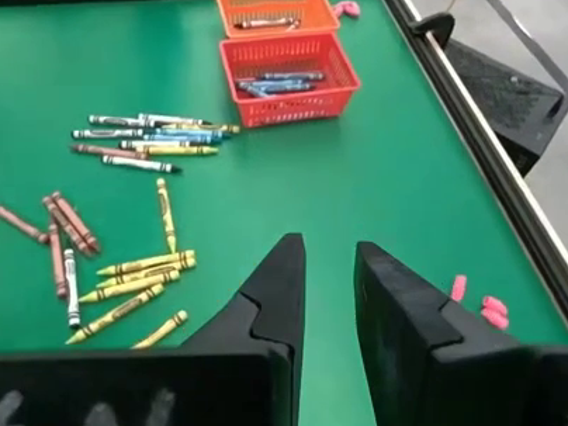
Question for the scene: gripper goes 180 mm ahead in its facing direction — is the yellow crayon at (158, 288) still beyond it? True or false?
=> true
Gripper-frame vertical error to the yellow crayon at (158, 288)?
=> 193 mm down
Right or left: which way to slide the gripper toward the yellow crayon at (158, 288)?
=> left
